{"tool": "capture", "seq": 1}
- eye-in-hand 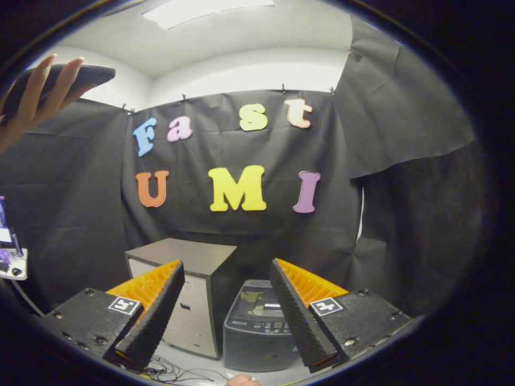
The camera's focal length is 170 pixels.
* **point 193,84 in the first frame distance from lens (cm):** 144
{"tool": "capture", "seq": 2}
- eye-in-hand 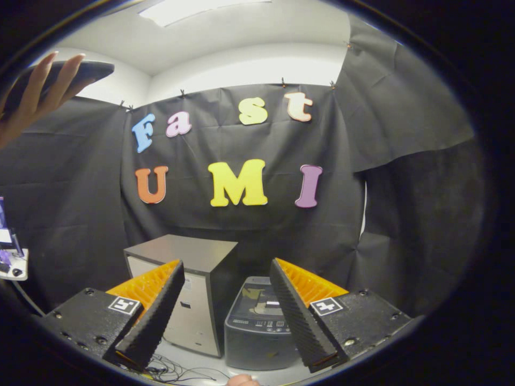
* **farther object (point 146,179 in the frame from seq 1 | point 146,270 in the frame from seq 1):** point 146,179 in the frame from seq 1
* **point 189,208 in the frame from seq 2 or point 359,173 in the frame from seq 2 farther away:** point 189,208 in the frame from seq 2
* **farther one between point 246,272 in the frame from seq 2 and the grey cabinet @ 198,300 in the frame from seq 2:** point 246,272 in the frame from seq 2
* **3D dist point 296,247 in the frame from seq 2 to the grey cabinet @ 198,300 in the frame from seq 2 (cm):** 76
